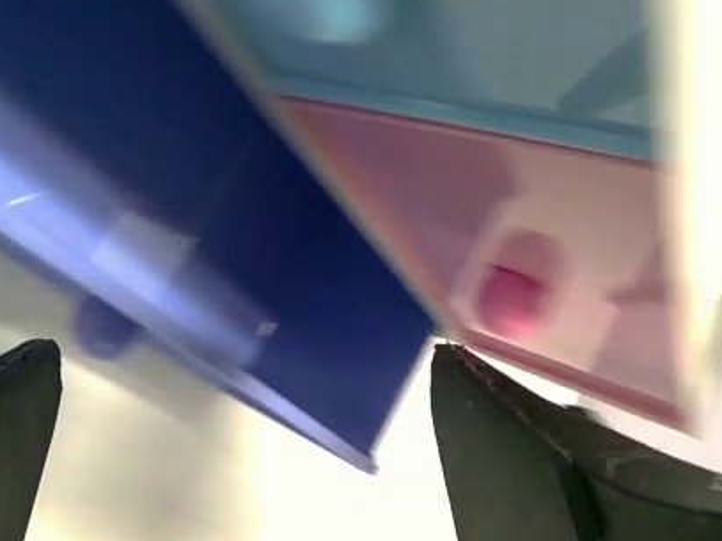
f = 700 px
Q: the depth at the pulled-out blue-lavender drawer at column 32, row 96?
A: 18.3 cm
Q: hey which is further back, the spot at pixel column 690, row 270 or the spot at pixel column 398, row 61
A: the spot at pixel column 690, row 270
Q: Roughly how far is the pulled-out blue-lavender drawer at column 32, row 96 from the spot at pixel column 690, row 270 in the actual scene?
A: 16.6 cm
